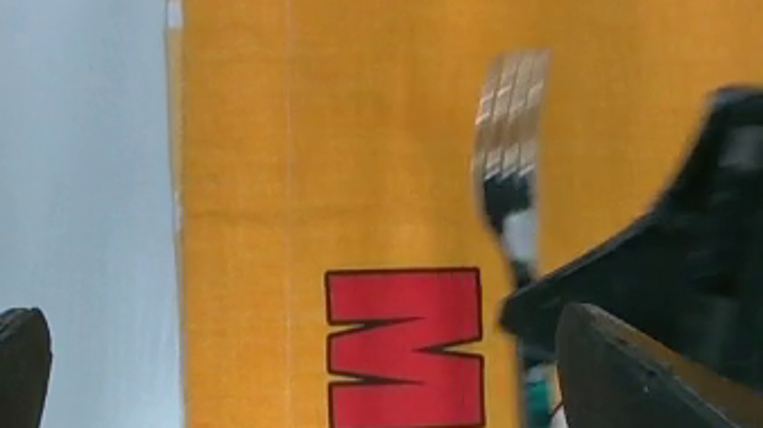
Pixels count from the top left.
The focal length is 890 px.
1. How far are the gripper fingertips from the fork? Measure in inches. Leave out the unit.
7
